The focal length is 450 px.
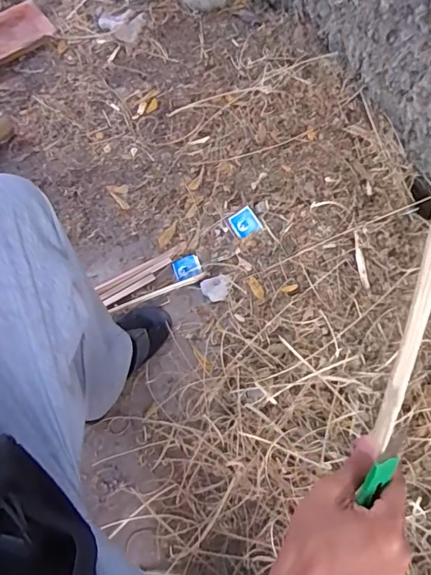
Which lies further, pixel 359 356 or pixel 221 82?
pixel 221 82

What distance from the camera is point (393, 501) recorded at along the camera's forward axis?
0.354 meters

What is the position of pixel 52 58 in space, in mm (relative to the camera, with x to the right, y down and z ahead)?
(-462, -647, 1287)

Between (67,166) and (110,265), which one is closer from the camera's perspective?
(110,265)

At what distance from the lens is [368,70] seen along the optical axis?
1.042m

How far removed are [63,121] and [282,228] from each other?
0.653 metres

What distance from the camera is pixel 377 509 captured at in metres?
0.353

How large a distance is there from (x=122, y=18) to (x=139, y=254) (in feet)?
2.296

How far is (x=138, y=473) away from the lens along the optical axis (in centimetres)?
82.2

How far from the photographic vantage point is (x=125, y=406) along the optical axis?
0.875 m

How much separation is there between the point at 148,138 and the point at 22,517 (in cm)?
96.1

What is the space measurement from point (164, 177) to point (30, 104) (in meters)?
0.462

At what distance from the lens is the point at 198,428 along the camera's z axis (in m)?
0.844

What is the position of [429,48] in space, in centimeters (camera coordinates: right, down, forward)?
(42.1, -46.9, 89.5)

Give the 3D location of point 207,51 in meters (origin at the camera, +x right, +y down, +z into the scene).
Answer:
(-0.020, -0.609, 1.176)

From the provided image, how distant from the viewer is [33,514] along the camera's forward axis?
361 millimetres

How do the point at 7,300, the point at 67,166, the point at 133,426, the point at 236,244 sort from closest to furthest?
the point at 7,300 < the point at 133,426 < the point at 236,244 < the point at 67,166

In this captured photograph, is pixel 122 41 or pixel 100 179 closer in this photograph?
pixel 100 179

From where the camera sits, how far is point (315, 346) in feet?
2.922

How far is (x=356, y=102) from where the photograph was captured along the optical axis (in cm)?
108.4

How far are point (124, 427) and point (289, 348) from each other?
351 millimetres

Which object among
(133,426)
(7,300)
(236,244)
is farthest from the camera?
(236,244)

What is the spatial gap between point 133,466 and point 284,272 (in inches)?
19.13
